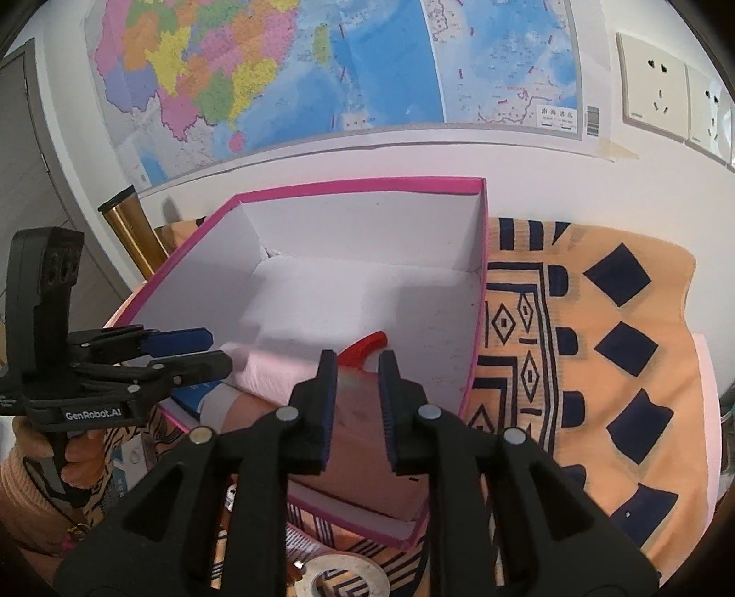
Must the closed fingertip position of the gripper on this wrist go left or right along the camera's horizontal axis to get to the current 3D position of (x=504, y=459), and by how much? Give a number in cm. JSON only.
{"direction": "right", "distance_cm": 3.8}

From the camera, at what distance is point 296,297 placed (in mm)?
315

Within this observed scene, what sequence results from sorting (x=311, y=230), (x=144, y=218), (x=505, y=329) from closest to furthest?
(x=505, y=329) < (x=311, y=230) < (x=144, y=218)

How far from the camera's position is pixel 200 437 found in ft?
0.208

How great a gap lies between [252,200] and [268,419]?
301 millimetres

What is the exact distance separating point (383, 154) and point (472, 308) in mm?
177

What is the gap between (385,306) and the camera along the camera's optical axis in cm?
27.4

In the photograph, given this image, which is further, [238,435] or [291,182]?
[291,182]

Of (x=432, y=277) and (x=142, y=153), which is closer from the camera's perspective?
(x=432, y=277)

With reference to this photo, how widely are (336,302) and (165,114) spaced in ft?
1.451

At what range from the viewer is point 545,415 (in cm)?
15.9

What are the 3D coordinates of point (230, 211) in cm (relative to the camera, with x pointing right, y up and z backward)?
(-15.7, 9.6, -31.9)

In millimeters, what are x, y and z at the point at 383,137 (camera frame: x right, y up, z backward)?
(28, 151, -255)

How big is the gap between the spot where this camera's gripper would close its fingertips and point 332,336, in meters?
0.138

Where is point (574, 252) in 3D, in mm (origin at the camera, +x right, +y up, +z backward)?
(207, 34, -208)

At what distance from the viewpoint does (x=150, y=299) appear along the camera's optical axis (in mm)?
235

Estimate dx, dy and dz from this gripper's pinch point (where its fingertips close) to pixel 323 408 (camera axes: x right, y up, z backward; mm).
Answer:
(-11, -1, 47)

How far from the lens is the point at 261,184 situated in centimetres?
36.8

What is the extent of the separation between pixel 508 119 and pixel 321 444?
0.267m

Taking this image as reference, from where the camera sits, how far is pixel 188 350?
0.188 m

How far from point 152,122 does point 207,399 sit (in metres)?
0.511

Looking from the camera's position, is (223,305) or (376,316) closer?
(376,316)

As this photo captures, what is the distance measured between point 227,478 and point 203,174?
0.477 m

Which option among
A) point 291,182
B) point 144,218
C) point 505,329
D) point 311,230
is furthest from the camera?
point 144,218

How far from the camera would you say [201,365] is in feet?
0.474

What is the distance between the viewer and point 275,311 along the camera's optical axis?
0.308 meters

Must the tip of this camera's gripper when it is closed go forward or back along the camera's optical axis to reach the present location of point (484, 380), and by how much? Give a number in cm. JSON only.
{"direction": "forward", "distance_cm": 6.9}
